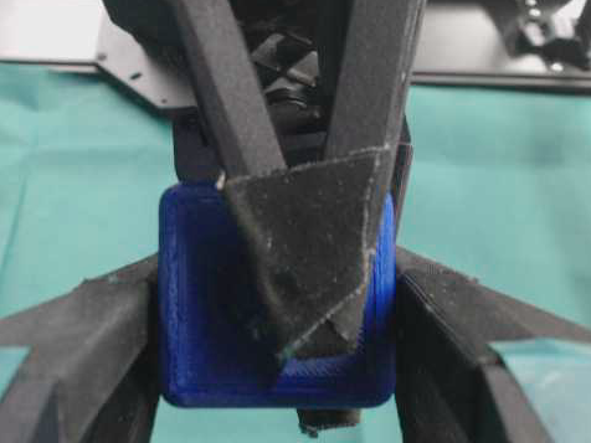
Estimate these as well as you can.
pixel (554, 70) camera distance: 729 millimeters
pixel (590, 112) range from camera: 688 millimeters
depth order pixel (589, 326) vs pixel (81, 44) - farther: pixel (81, 44)
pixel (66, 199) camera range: 580 millimeters
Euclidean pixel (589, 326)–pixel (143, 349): 475 millimeters
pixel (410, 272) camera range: 145 millimeters
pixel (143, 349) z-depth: 130 millimeters
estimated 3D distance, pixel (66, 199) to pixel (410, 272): 475 millimeters
